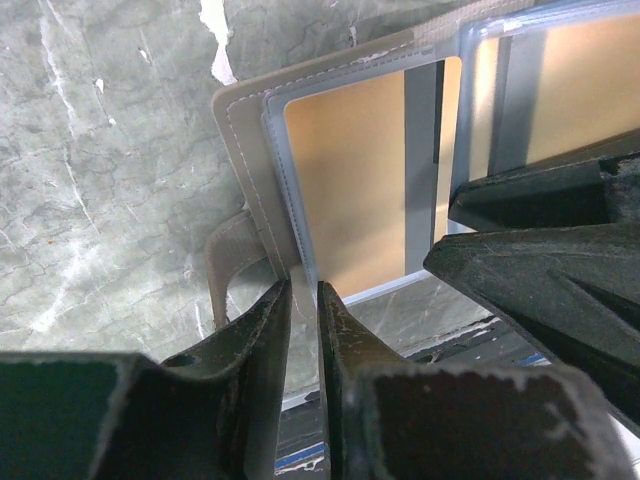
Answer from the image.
> Does the camera see the surface at (42, 165) at a greater distance than the surface at (65, 306)?
No.
> How far does the camera sit from the surface at (543, 144)?
About 132 mm.
> Could you estimate how far the surface at (197, 55) is from the camera?
About 100 mm.
> Between the surface at (283, 455) and the surface at (543, 144), how far is it?
About 214 mm.
> I'm checking: the surface at (283, 455) further than 100 mm from the camera?
Yes.
> Guess how far the surface at (488, 39) is from the lens.
About 109 mm.
